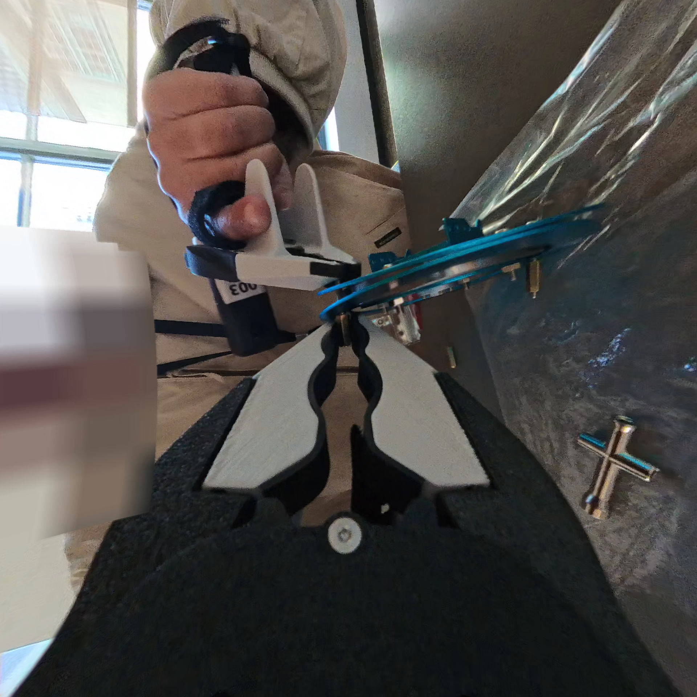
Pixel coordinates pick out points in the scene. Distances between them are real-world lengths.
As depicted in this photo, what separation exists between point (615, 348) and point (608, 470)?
5.2 cm

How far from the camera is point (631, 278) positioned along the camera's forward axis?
0.387 ft

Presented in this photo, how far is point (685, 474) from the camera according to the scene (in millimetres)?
106

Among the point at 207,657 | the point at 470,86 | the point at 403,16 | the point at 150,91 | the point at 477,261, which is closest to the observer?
the point at 207,657

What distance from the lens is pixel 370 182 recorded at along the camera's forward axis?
0.375m

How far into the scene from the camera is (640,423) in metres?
0.118

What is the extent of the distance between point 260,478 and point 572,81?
20.7 centimetres

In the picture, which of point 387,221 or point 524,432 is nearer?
point 524,432

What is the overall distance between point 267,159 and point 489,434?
18.8 cm

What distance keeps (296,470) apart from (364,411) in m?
0.260

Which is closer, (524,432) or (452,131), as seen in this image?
(524,432)

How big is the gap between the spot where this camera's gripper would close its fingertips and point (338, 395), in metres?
0.184

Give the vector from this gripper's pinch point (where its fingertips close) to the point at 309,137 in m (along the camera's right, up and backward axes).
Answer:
(-0.036, 0.187, -0.127)

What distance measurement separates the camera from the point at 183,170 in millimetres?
172

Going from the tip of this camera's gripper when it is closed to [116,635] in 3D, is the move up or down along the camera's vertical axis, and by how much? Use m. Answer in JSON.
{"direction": "down", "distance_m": 0.055}

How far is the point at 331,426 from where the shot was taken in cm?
31.4

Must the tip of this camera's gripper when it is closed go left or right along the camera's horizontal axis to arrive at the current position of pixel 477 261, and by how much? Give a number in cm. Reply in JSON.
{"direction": "right", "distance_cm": 4.6}

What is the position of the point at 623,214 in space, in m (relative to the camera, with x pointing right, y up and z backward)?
(0.112, 0.055, -0.119)

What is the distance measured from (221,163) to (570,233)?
176 mm

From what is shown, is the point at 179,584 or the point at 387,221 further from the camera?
the point at 387,221

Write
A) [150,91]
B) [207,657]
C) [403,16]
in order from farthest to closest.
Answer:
1. [403,16]
2. [150,91]
3. [207,657]

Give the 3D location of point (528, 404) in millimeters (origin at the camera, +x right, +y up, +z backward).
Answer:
(102, -32, -166)

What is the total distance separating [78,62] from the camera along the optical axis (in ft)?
6.114

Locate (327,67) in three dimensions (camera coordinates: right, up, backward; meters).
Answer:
(-0.019, 0.249, -0.260)

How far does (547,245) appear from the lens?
0.111 m

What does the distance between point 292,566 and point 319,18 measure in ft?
1.276

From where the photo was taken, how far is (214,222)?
16.0 cm
